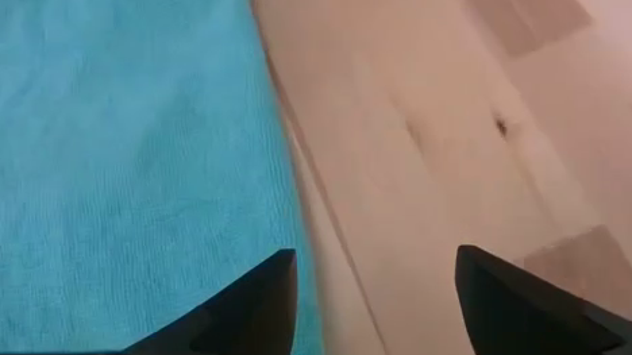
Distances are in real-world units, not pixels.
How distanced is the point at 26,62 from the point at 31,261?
0.099 metres

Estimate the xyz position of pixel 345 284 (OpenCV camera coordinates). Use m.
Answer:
(0.011, 0.040, 0.164)

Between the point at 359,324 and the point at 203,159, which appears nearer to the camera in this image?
the point at 359,324

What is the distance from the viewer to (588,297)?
0.471 feet

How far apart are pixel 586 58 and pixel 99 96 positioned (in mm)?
213

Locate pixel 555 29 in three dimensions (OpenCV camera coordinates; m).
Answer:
(0.101, -0.063, 0.181)

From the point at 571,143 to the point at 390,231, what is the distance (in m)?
0.077

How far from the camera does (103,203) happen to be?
0.187 m

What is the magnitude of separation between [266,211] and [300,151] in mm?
32

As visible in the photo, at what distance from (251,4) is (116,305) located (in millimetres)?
154

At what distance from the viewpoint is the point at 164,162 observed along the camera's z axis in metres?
0.190

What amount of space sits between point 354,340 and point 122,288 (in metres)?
0.094

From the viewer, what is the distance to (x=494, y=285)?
81mm

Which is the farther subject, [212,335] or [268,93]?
[268,93]

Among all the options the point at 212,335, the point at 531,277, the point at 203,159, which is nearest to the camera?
the point at 212,335

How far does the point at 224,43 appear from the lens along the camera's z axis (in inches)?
8.08

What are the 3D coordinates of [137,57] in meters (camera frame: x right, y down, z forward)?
(-0.084, -0.056, 0.210)

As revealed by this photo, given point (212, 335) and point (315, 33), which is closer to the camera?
point (212, 335)

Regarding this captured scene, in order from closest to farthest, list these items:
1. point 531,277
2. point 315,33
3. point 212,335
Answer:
point 212,335, point 531,277, point 315,33

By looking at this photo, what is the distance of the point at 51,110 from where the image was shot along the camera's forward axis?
20.7 cm

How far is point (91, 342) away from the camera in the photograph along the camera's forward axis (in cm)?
17.1

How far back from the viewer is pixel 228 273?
16.8 centimetres

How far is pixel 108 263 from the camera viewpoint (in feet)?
0.586
